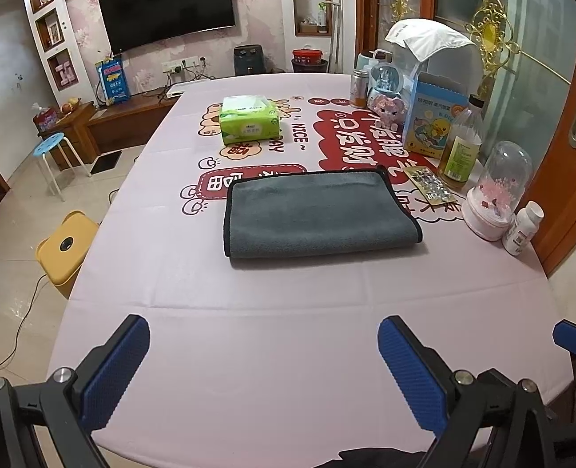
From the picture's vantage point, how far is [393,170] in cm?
53.8

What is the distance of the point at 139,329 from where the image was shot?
3.58 inches

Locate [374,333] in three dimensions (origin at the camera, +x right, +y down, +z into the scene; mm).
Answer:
(113, 125, 322)

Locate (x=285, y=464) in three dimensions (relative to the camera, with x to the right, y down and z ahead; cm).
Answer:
(0.5, 24.9, 21.9)

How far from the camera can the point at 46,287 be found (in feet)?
3.779

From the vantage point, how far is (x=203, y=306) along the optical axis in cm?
34.7

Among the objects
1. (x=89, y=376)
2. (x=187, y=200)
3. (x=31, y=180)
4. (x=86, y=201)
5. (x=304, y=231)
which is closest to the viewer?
(x=89, y=376)

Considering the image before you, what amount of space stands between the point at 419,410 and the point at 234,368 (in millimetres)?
268

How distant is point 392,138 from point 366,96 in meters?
0.181

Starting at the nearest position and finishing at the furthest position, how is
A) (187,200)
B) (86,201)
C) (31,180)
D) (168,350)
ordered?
(168,350) → (187,200) → (86,201) → (31,180)

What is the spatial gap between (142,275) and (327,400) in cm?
31.9

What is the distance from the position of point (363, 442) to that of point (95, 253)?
19.94 inches

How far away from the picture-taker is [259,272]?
0.382 meters

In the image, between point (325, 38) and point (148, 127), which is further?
point (148, 127)

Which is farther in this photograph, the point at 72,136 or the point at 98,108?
the point at 98,108

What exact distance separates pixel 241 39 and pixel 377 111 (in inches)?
71.34

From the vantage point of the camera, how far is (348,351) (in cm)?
30.8

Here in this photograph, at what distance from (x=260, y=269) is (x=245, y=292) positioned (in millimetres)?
42

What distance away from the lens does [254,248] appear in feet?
1.235

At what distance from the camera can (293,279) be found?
374 millimetres

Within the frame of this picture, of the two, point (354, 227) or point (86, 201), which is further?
point (86, 201)

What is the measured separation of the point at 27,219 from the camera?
5.075 ft

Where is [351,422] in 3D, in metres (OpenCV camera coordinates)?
(0.078, 0.211, 0.250)
